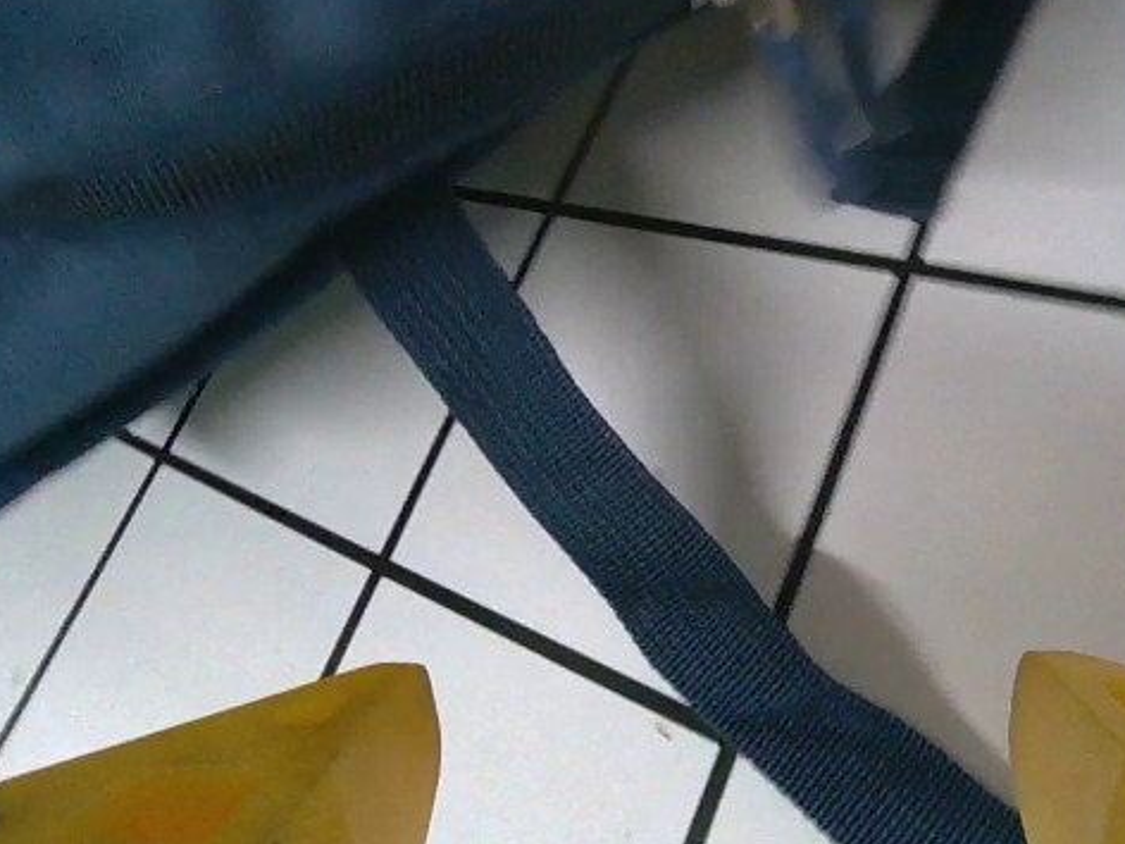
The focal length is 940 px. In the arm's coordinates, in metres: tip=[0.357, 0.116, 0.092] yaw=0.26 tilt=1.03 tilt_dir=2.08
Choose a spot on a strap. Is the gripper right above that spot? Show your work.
Strap: pixel (580, 497)
Spot straight below the gripper: (903, 777)
Error right in the picture ~ -0.050 m
Error up in the picture ~ 0.049 m
Picture right, in the arm's axes = (cos(yaw), sin(yaw)) = (cos(0.26), sin(0.26)) = (0.966, 0.257)
Picture up, in the arm's axes = (-sin(yaw), cos(yaw)) = (-0.257, 0.966)
Move = error right * picture right + error up * picture up = -0.050 * (0.966, 0.257) + 0.049 * (-0.257, 0.966) = (-0.061, 0.034) m
Goal = tip + move = (0.357, 0.116) + (-0.061, 0.034) = (0.296, 0.150) m
Distance to move = sqrt((-0.061)**2 + 0.034**2) = 0.070 m
Lined up (within 0.02 m)? 0.070 >= 0.02, so no
